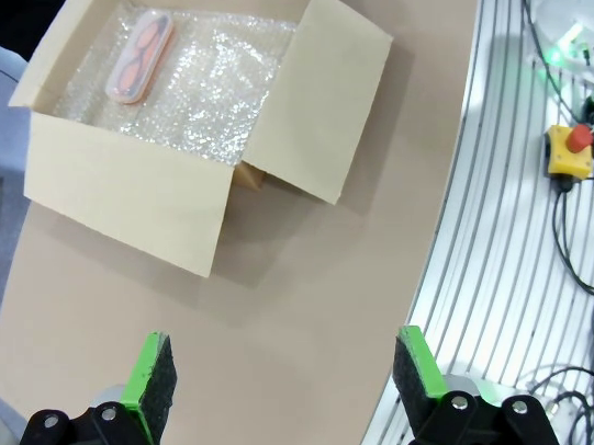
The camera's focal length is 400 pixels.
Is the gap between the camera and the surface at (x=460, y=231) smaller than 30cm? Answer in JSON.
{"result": false}
